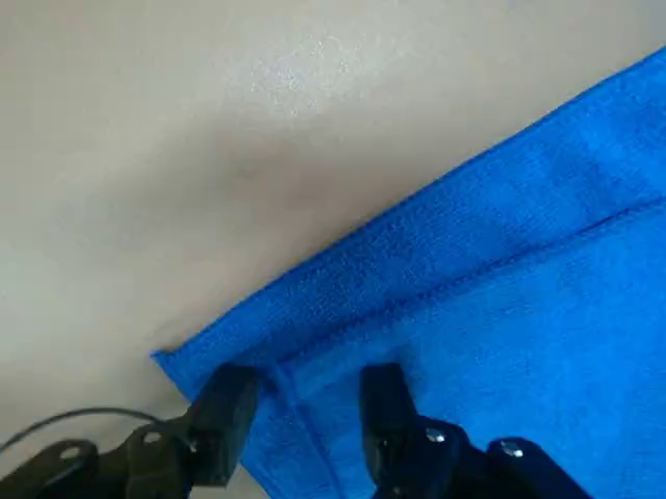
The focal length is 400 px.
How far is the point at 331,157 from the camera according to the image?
149mm

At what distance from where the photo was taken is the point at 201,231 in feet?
0.51

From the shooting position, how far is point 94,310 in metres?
0.16

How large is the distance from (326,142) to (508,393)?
0.13m

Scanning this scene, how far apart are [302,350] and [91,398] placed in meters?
0.09

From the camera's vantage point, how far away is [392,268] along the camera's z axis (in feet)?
0.52

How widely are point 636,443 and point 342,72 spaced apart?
208 mm

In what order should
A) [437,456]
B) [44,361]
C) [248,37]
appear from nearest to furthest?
1. [437,456]
2. [248,37]
3. [44,361]

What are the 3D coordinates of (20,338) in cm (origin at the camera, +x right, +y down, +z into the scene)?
(-12.8, 3.4, 16.1)

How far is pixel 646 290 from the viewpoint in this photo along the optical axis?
0.537 feet

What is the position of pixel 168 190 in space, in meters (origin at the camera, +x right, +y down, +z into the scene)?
(-0.063, -0.024, 0.149)

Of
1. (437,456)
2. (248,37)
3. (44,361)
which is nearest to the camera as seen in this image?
(437,456)

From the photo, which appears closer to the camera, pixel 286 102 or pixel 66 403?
pixel 286 102

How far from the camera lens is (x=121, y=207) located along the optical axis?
0.492 ft

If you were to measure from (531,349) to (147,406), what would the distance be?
0.17 metres

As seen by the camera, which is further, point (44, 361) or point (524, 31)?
point (44, 361)

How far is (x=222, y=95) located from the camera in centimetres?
14.2

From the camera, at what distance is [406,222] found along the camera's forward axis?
0.15 m

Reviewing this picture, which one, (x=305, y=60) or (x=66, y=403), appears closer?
(x=305, y=60)

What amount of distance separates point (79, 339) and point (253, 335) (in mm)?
71

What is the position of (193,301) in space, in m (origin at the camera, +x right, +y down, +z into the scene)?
(-0.057, 0.019, 0.161)

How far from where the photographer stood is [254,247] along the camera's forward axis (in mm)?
157

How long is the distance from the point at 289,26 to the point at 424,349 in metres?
0.13
